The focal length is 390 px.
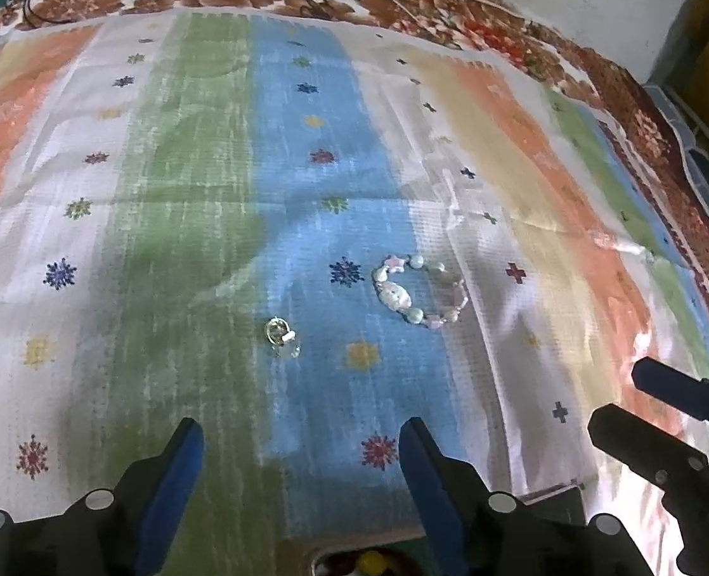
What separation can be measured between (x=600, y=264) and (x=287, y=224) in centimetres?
33.2

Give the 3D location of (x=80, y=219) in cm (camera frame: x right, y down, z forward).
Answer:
(-18.4, -5.3, 21.6)

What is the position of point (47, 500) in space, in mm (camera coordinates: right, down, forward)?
(-144, 99, 122)

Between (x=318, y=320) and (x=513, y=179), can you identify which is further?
(x=513, y=179)

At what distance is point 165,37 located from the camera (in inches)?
14.64

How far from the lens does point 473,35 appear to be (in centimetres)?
63.1

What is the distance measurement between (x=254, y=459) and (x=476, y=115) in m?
0.459

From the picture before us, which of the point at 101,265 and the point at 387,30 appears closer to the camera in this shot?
the point at 101,265

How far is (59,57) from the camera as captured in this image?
31.2 centimetres

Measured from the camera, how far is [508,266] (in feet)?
0.992

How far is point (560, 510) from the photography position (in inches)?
5.80

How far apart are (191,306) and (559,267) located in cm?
30.9

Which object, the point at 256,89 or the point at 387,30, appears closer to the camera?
the point at 256,89

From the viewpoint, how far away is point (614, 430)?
0.113 m

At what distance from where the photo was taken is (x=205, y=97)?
318 millimetres

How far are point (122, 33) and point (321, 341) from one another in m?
0.480

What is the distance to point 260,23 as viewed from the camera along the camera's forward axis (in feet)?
1.451
